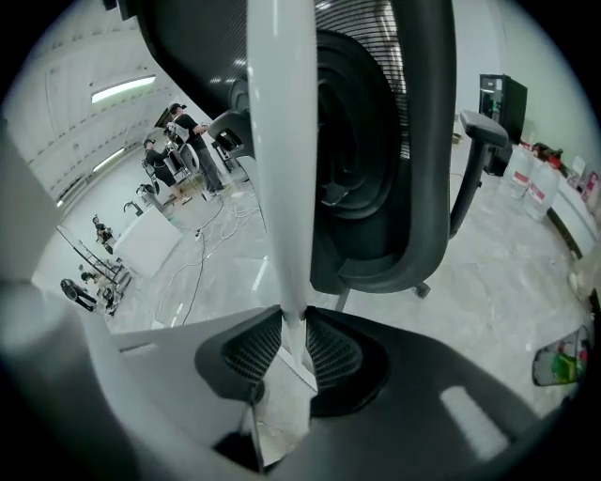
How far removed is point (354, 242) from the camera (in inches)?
9.85

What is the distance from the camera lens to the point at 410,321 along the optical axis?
451 millimetres

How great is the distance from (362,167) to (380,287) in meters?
0.197

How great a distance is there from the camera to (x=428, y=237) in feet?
0.462

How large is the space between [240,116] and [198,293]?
120.2 centimetres

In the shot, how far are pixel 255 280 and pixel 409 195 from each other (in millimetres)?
872

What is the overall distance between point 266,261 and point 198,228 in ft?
4.391

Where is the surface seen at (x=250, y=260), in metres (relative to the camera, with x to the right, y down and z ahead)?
(-0.343, 0.164, 0.975)

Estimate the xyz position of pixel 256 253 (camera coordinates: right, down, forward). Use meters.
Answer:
(-0.302, 0.113, 1.004)

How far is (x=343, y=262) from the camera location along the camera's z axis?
259 millimetres

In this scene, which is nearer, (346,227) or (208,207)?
(346,227)

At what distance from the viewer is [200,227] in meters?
1.644

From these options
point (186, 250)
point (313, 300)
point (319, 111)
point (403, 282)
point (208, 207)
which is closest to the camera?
point (319, 111)

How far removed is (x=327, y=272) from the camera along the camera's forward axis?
0.853 ft

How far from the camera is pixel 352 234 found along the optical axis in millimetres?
246

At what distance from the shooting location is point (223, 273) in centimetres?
97.2

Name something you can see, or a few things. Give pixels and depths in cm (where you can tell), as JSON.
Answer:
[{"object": "black chair", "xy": [376, 159], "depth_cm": 14.3}, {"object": "broom", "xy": [283, 168]}]

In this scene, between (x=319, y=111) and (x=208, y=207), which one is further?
(x=208, y=207)
